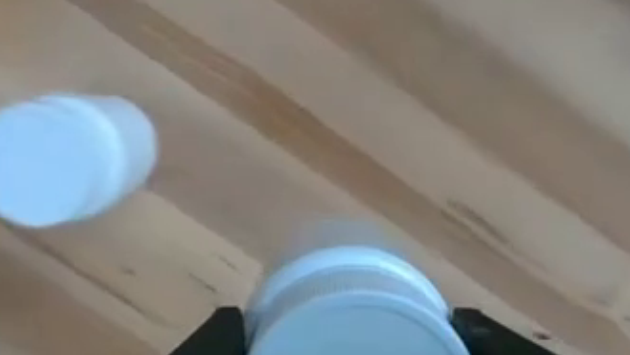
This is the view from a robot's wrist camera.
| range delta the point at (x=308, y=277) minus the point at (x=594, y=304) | -15.8 cm |
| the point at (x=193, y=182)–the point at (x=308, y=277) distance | 15.6 cm |
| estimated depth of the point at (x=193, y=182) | 24.4 cm |
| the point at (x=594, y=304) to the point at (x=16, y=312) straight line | 23.9 cm |
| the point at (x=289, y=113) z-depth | 24.1 cm |
